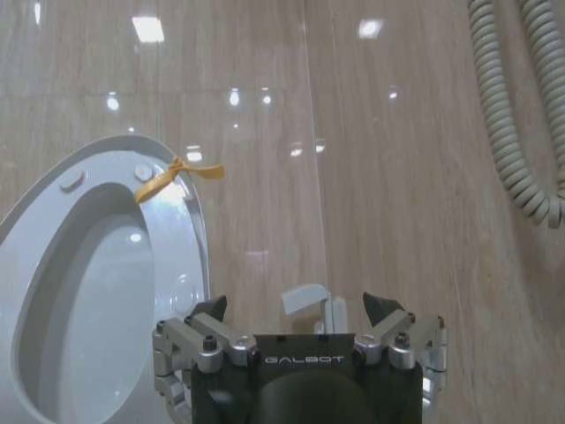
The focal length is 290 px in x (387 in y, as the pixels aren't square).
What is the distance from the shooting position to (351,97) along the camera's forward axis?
22.58 inches

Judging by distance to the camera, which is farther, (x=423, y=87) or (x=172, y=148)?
(x=172, y=148)

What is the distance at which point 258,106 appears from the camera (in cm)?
90.7

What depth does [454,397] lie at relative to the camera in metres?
0.292

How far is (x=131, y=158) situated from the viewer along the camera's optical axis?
555 mm

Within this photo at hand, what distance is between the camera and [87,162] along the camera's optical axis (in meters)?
0.545

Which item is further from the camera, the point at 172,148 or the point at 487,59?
the point at 172,148

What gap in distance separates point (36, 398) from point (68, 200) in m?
0.248

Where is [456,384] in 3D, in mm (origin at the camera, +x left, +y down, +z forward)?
(-175, 129, 288)

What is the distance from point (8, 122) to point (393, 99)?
102.8 centimetres

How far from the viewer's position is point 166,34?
90.9 cm

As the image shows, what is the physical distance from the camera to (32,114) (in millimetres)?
817

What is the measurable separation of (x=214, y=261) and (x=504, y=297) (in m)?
0.693

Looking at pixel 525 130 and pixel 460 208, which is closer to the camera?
pixel 525 130

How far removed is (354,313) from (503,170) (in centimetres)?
43.4

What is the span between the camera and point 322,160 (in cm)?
82.9

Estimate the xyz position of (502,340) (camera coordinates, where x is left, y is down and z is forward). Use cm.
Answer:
(-18.0, 7.7, 23.3)
